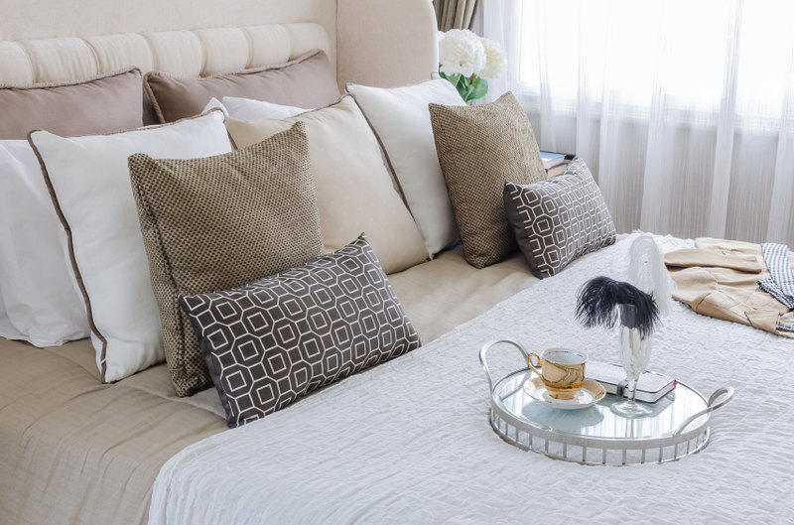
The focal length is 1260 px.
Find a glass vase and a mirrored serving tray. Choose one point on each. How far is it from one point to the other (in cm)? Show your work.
Glass vase: at (632, 360), depth ≈ 212.8 cm
Mirrored serving tray: at (599, 423), depth ≈ 209.4 cm
Difference in the image plane ≈ 11.8 cm
Depth difference = 212.8 − 209.4 = 3.4 cm
Total distance = √(difference in the image plane² + depth difference²) = √(11.8² + 3.4²) = 12.3 cm
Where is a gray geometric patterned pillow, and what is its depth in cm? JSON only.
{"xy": [298, 330], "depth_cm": 222.5}
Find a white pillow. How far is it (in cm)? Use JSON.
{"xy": [117, 230], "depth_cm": 234.7}
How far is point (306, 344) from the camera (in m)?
2.224
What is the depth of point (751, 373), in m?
2.322
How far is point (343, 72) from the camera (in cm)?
374.7
